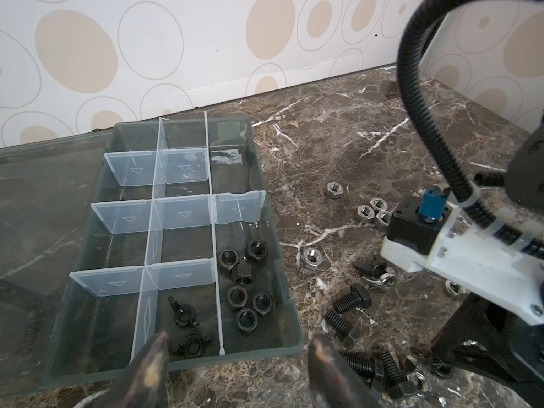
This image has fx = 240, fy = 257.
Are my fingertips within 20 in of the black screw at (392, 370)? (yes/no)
Yes
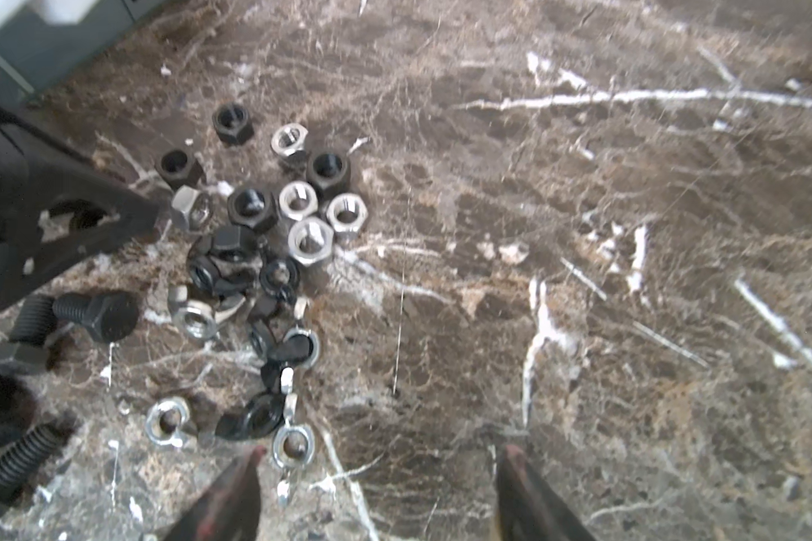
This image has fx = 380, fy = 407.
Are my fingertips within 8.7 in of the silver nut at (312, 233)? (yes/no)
Yes
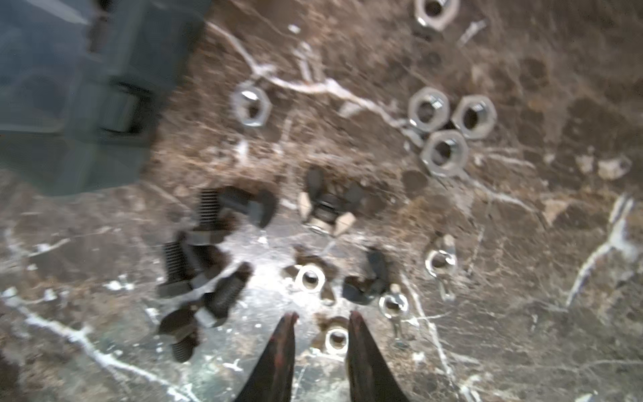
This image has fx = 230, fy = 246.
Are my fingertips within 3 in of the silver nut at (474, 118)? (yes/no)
No
